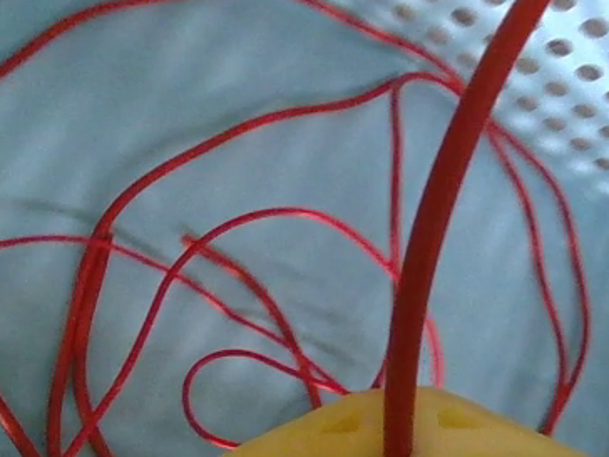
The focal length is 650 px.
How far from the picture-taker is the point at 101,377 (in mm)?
189

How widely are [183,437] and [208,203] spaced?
6.8 cm

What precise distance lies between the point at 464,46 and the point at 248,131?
0.082 m

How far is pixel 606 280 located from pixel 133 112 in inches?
7.90

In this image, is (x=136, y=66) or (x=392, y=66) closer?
(x=136, y=66)

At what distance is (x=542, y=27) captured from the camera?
20.0 cm

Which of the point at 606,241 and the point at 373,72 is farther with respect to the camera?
the point at 606,241

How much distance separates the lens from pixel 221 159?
21.0 centimetres

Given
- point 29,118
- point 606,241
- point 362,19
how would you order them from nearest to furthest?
1. point 29,118
2. point 362,19
3. point 606,241

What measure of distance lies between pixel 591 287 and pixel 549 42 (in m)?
0.112

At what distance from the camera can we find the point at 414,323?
0.226 ft

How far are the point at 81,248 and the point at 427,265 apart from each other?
0.144 m

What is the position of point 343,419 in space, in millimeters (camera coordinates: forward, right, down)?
(84, 5, 24)

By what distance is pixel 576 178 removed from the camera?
262 mm

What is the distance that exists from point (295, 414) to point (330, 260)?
50 mm

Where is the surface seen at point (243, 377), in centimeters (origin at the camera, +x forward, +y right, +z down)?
(20.4, -1.8, 4.5)

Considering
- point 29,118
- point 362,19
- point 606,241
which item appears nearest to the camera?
point 29,118

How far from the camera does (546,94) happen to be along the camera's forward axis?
0.228 meters

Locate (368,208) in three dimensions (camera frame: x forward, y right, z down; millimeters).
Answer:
(228, 23, -7)

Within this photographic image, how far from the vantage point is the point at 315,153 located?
0.730 feet

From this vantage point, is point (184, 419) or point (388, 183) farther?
point (388, 183)

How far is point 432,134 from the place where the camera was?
0.242 meters

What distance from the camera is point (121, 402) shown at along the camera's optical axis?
0.624ft
